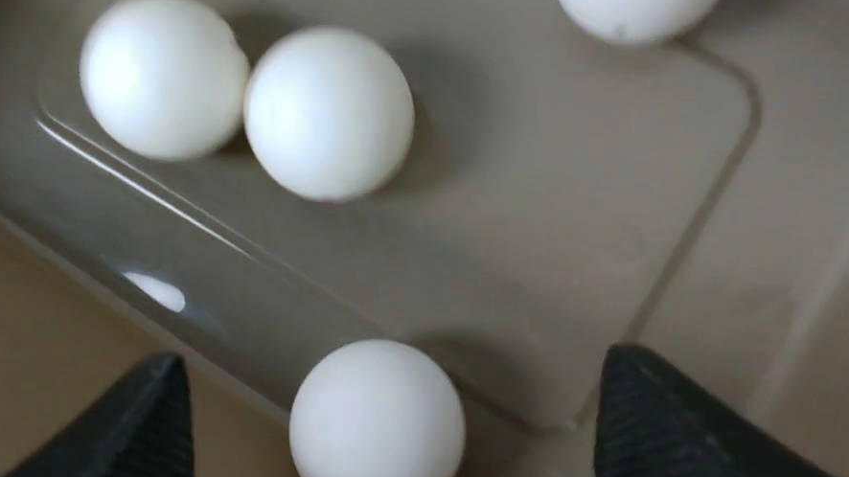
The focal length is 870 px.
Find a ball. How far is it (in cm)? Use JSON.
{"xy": [378, 423], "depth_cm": 18.3}
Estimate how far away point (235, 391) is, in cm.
22.2
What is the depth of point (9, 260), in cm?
22.7
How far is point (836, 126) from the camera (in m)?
0.203
